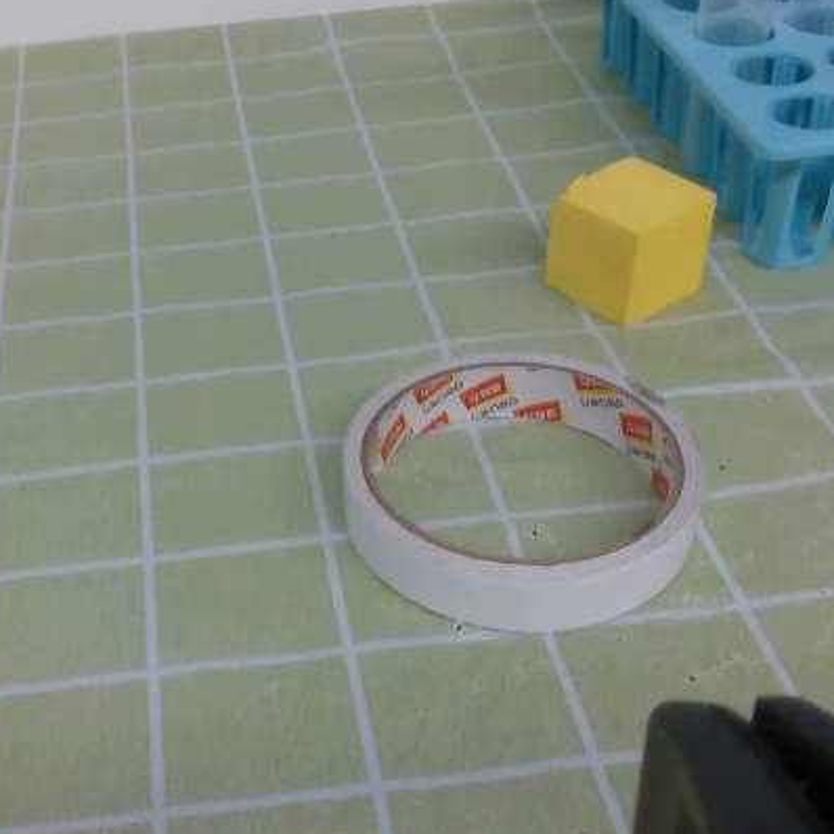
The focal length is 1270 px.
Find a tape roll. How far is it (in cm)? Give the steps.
Position in the image: (510, 594)
Opposite edges: (344, 493), (703, 493)
Size in the image = 703 - 344 = 359 px
Real size: about 9.3 cm
Distance = focal length * real size / size in the image = 1270 * 9.3 / 359 = 32.9 cm
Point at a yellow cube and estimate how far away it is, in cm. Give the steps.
Position in the image: (631, 225)
Opposite edges: (553, 207), (700, 273)
Size in the image = sqrt((700 - 553)^2 + (273 - 207)^2) = 161 px
Real size: about 5.5 cm
Distance = focal length * real size / size in the image = 1270 * 5.5 / 161 = 43.4 cm
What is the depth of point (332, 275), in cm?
46.9
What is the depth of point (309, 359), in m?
0.43
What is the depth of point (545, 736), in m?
0.30
